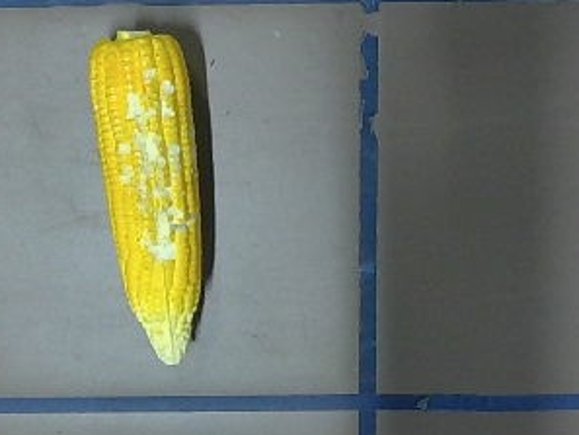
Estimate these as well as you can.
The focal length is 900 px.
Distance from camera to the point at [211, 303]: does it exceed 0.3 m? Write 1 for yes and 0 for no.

1

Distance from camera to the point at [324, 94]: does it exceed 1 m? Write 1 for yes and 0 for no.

0

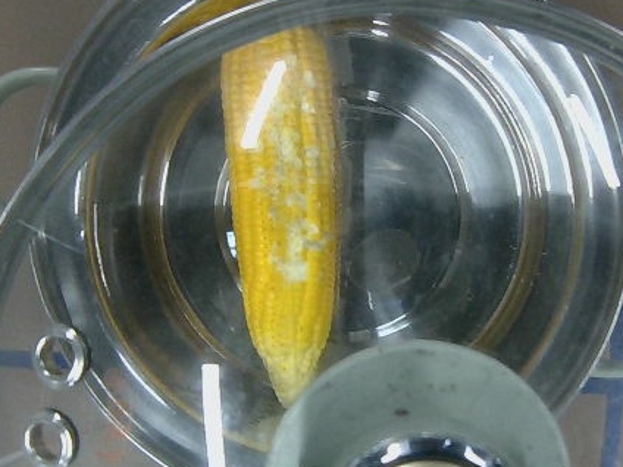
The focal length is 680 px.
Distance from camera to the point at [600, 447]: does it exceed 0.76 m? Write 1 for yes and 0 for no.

0

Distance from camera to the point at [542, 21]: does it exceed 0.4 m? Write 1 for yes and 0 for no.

0

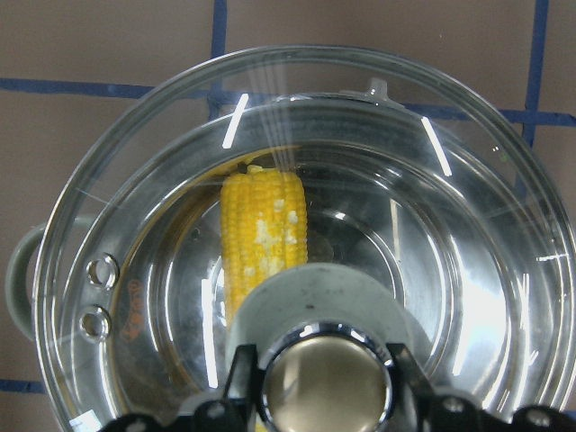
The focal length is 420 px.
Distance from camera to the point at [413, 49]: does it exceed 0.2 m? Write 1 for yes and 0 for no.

1

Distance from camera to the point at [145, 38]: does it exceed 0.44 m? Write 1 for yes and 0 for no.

0

